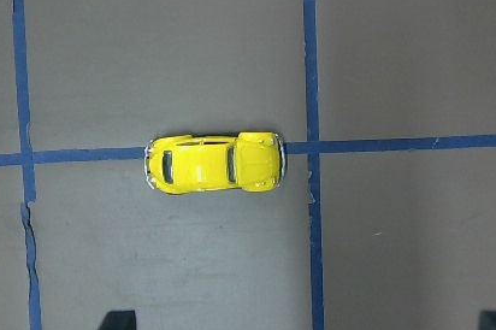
**Question:** I want to know how far the yellow beetle car is from the camera.
A: 27.0 inches
B: 17.2 inches
**Answer:** B: 17.2 inches

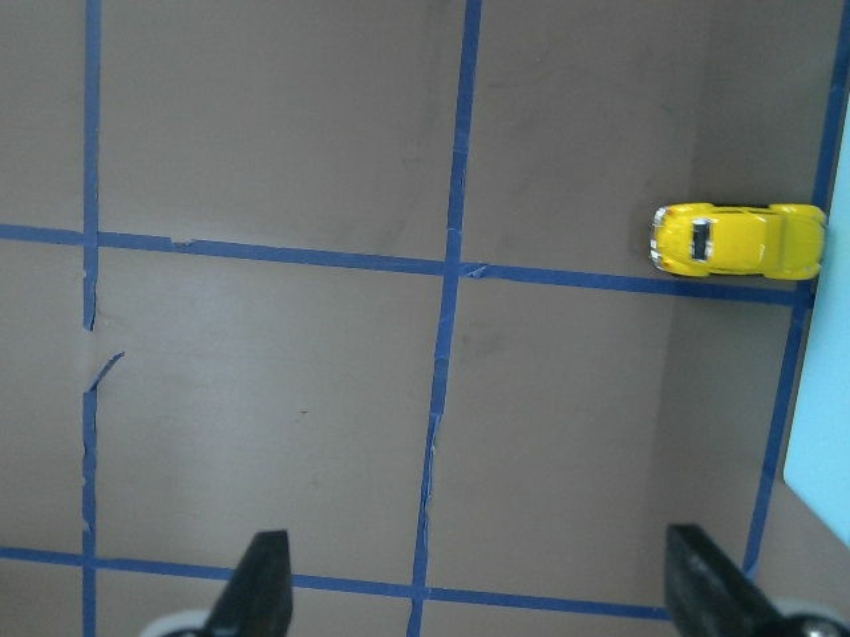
**Question:** I want to know how far the yellow beetle car is from the camera.
A: 15.0 inches
B: 27.4 inches
C: 8.2 inches
D: 50.0 inches
**Answer:** A: 15.0 inches

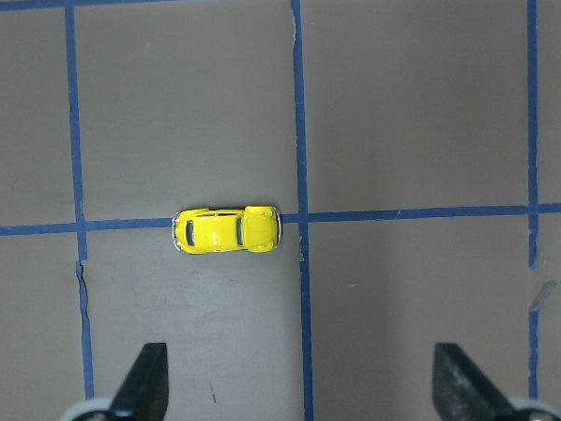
**Question:** I want to know how far the yellow beetle car is from the camera.
A: 26.4 inches
B: 17.4 inches
**Answer:** B: 17.4 inches

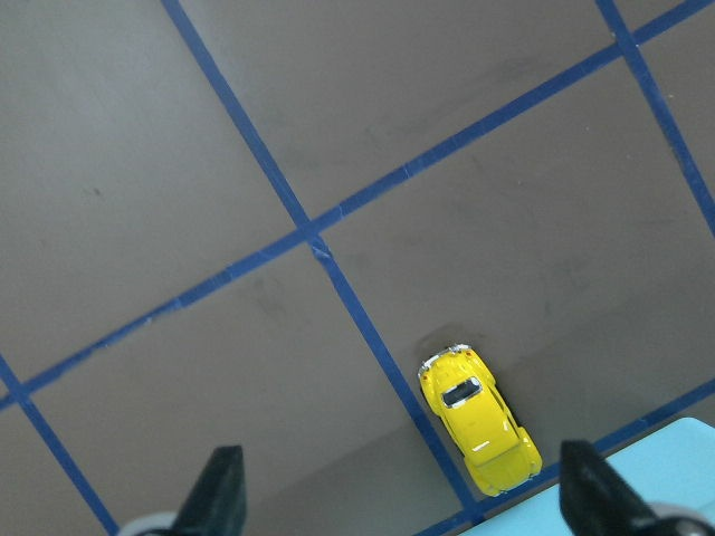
**Question:** I want to know how far the yellow beetle car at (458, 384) is from the camera.
A: 8.2 inches
B: 5.0 inches
C: 21.6 inches
D: 13.3 inches
**Answer:** D: 13.3 inches

